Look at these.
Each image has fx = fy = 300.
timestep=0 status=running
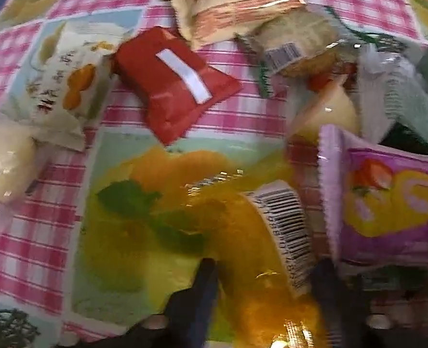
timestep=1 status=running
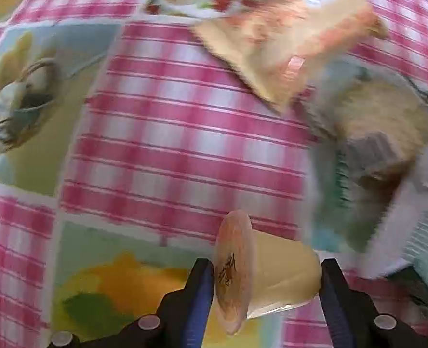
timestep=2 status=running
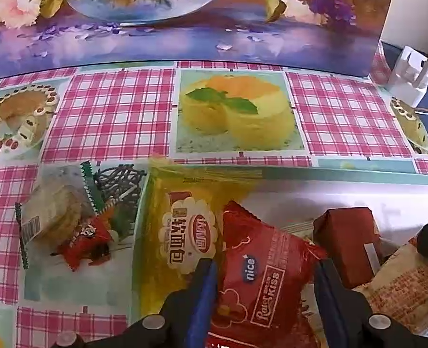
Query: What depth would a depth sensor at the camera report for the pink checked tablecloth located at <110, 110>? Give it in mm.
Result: 274 mm
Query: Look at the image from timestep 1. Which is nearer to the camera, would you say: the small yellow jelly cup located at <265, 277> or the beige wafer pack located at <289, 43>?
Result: The small yellow jelly cup
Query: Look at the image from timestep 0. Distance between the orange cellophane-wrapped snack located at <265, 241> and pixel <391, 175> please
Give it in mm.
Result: 57 mm
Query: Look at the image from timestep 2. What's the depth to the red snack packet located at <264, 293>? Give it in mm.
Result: 115 mm
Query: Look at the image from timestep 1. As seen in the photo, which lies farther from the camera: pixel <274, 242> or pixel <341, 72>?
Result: Pixel <341, 72>
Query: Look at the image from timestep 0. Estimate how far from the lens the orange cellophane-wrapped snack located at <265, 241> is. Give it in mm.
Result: 111 mm
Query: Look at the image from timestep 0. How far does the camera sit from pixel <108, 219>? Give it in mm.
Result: 164 mm
